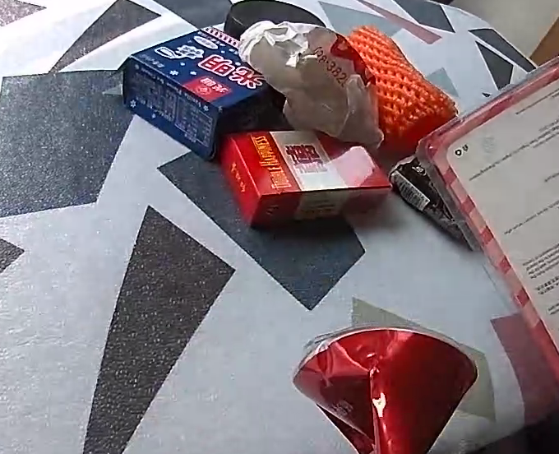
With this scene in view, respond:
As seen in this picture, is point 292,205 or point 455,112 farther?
point 455,112

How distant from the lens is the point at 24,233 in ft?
0.797

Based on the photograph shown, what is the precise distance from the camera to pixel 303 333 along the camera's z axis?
0.796 ft

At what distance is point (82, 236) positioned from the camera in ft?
0.824

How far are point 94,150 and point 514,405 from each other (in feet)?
0.950

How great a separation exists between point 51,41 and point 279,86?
0.224 metres

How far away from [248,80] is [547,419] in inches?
11.06

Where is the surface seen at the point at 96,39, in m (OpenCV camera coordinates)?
(-0.157, -0.160, 0.385)

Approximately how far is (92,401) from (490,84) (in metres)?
0.518

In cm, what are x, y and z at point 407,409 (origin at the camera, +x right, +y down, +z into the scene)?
(2.9, 4.1, 10.8)

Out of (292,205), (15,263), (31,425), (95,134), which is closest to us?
(31,425)

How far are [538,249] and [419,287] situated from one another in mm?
86

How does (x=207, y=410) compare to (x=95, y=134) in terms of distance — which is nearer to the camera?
(x=207, y=410)

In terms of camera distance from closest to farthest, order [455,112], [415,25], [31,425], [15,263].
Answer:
[31,425]
[15,263]
[455,112]
[415,25]

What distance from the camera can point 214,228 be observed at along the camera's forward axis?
0.903ft

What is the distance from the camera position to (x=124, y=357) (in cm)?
21.2

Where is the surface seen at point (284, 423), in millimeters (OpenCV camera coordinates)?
(0, 84, 208)

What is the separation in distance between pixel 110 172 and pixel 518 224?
0.729 feet

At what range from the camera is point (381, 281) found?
278 millimetres

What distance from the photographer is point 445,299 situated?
0.282 meters

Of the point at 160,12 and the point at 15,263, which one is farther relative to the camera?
the point at 160,12

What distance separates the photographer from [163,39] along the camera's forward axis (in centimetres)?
40.6

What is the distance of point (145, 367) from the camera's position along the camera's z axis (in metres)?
0.211
